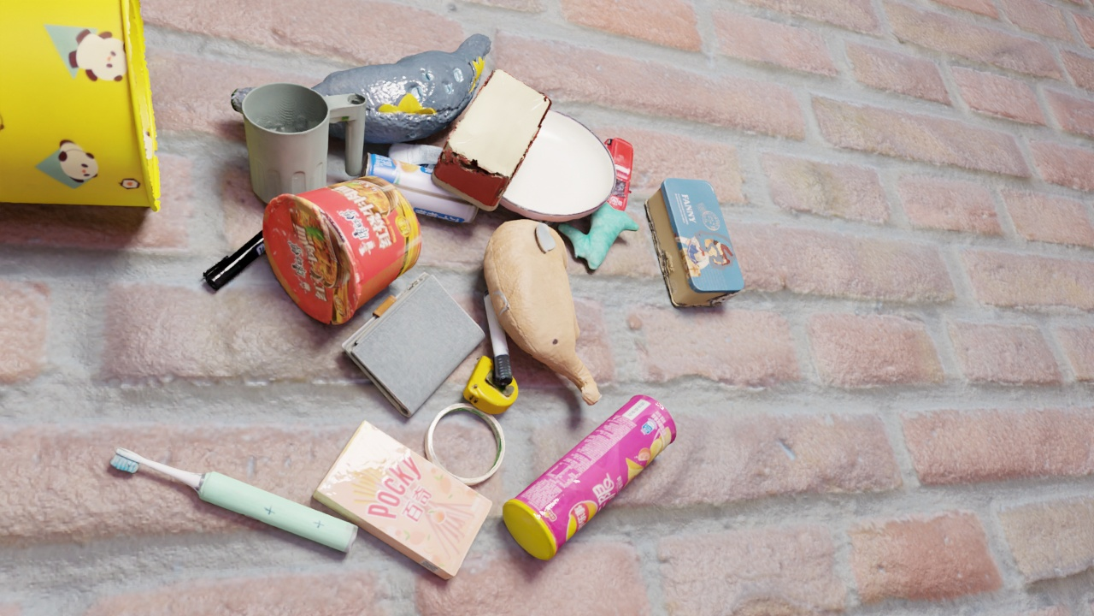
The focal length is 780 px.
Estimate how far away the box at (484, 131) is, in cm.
90.7
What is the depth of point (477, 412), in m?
0.82
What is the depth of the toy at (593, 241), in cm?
99.5
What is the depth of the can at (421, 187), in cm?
90.5
